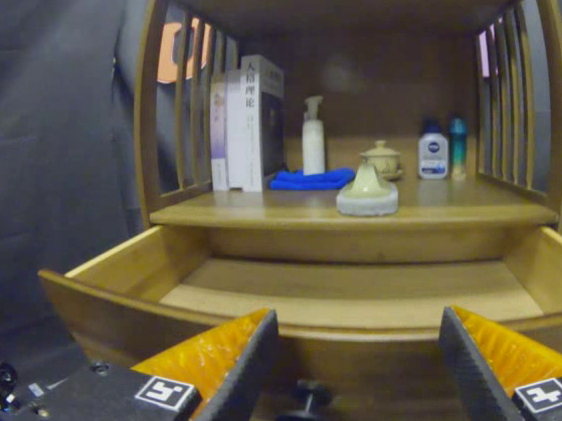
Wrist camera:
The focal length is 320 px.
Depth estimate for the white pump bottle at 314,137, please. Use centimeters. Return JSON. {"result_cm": 63.2}
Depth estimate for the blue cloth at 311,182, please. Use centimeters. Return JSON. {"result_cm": 55.6}
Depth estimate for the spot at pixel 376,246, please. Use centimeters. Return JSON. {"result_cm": 47.2}
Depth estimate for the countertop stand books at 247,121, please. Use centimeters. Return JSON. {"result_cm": 54.2}
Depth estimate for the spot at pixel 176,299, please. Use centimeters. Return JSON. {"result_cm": 41.3}
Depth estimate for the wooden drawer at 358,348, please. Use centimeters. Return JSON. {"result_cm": 14.4}
